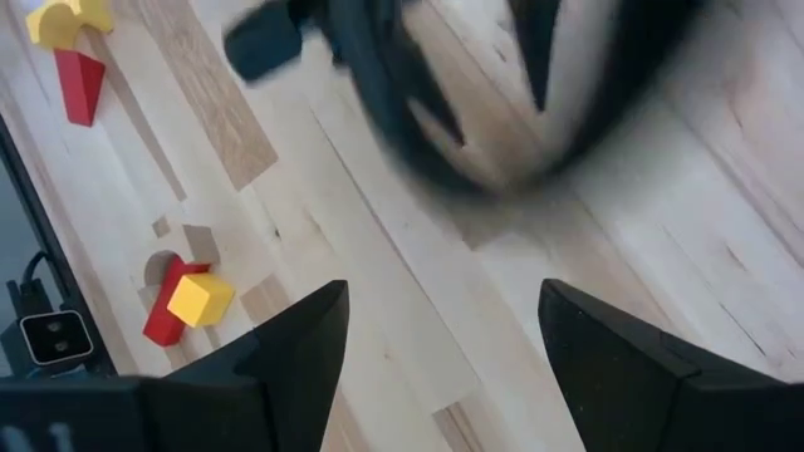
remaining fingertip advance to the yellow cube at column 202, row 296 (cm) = 17.0
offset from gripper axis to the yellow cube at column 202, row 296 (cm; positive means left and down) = [+16.3, +9.9]
